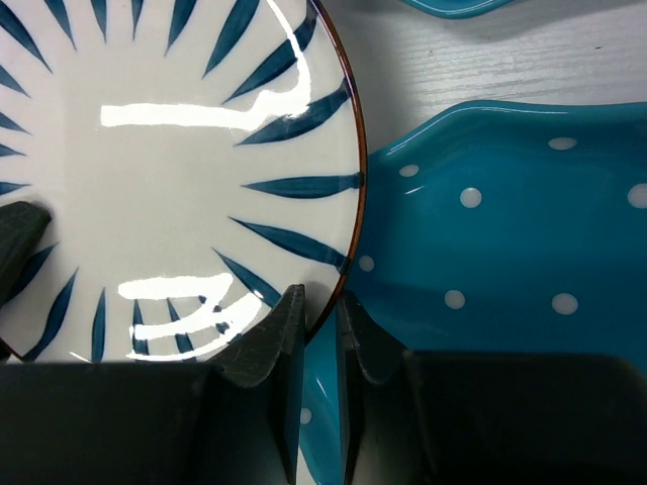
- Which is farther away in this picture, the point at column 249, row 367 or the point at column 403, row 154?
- the point at column 403, row 154
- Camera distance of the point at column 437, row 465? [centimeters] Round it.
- 3 centimeters
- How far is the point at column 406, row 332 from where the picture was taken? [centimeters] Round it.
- 16 centimeters
